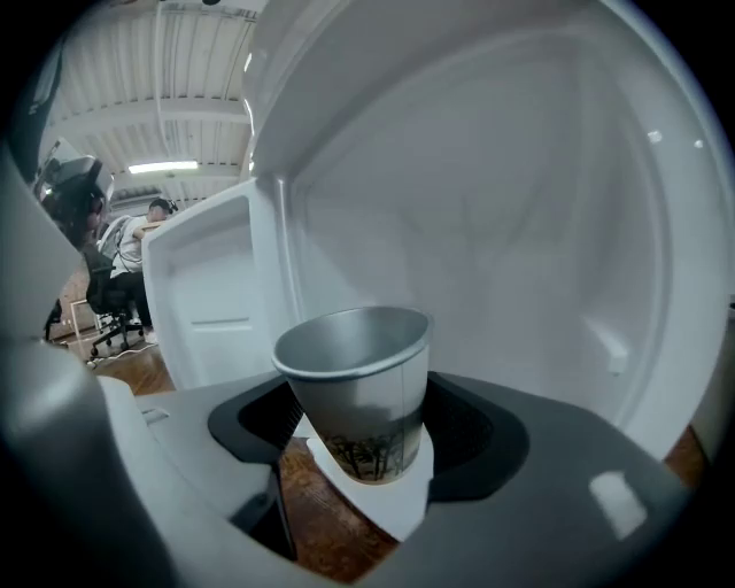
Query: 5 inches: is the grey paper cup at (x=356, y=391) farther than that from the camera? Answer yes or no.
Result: No
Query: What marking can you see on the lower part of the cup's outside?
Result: It has a printed picture of dark trees or plants.
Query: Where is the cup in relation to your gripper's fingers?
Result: The cup is between your gripper's two dark fingers.
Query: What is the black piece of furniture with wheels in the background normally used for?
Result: It is an office chair, normally used for sitting at a desk.
